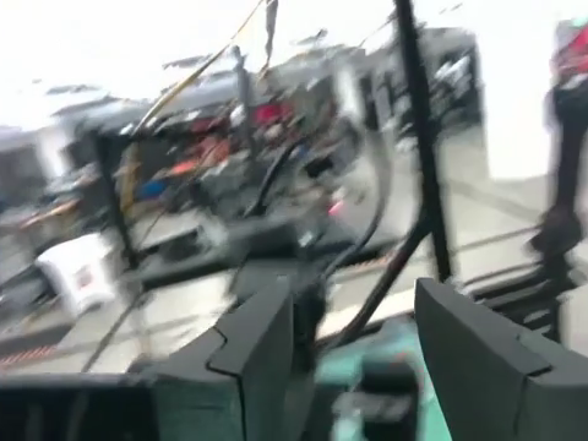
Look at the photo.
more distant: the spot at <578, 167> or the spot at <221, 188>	spot at <578, 167>
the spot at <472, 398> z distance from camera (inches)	2.9
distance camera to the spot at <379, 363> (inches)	9.9
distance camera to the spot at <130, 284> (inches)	43.6
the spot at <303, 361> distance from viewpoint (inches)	10.5
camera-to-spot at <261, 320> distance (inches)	3.1
